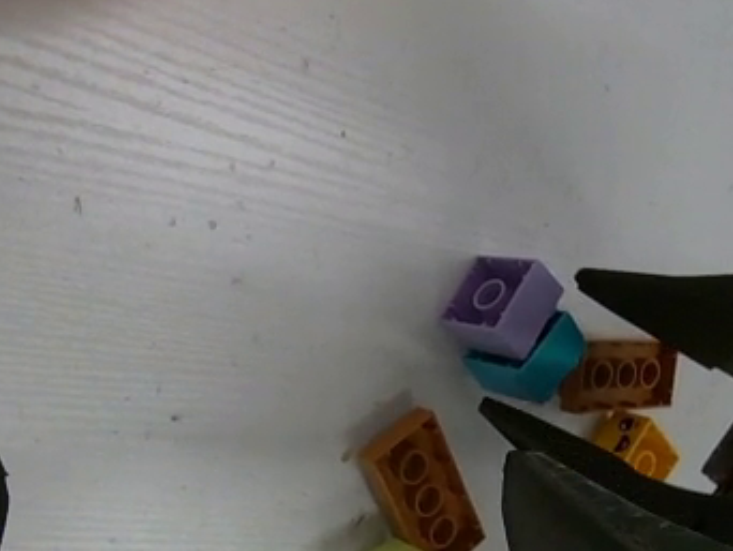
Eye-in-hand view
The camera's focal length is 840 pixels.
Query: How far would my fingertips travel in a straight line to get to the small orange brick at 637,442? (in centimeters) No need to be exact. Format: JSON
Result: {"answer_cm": 26}
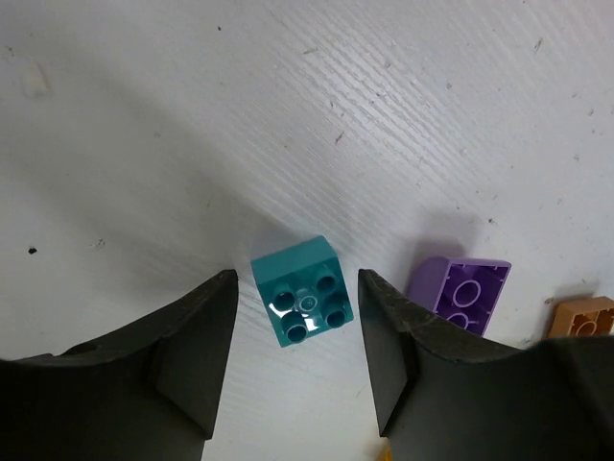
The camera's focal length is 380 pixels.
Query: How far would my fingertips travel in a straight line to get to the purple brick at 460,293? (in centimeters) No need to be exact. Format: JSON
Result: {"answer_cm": 7}
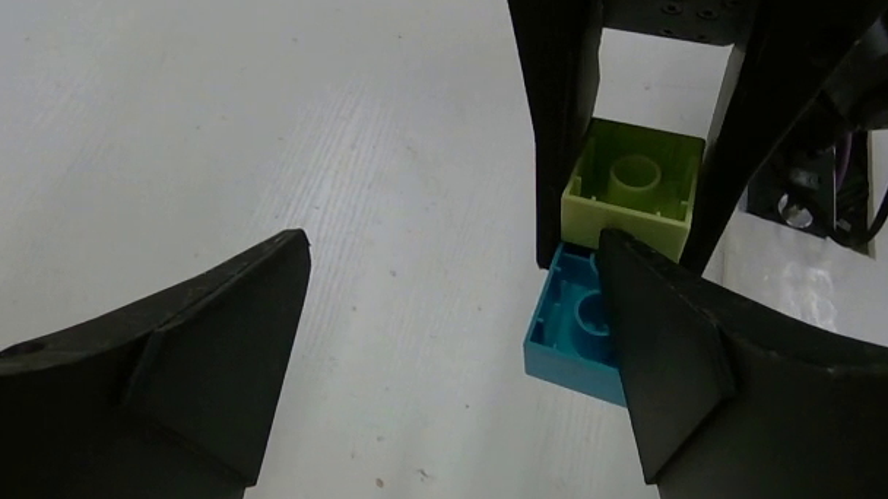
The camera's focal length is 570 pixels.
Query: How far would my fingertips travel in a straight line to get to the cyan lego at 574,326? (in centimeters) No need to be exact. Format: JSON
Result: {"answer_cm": 4}
